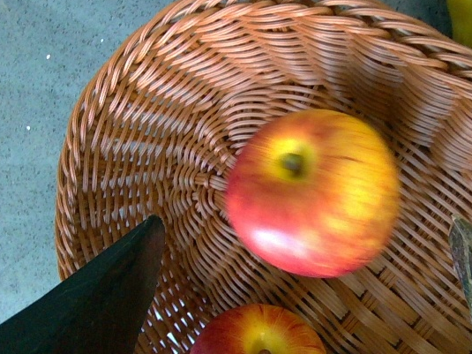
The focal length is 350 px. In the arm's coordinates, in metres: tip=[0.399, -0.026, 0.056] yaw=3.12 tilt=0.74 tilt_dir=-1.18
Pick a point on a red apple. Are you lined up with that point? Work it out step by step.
Red apple: pixel (252, 332)
Spot straight below the gripper: (321, 224)
Error right in the image: about -0.041 m
Error up in the image: about -0.054 m
Image right, in the arm's axes = (cos(yaw), sin(yaw)) = (cos(3.12), sin(3.12)) = (-1.000, 0.022)
Image up, in the arm's axes = (-sin(yaw), cos(yaw)) = (-0.022, -1.000)
Move = error right * image right + error up * image up = -0.041 * (-1.000, 0.022) + (-0.054) * (-0.022, -1.000) = (0.042, 0.053) m
Goal = tip + move = (0.399, -0.026) + (0.042, 0.053) = (0.441, 0.027) m
Length of the move = sqrt(0.042^2 + 0.053^2) = 0.068 m
Lined up (within 0.02 m)? 0.068 >= 0.02, so no
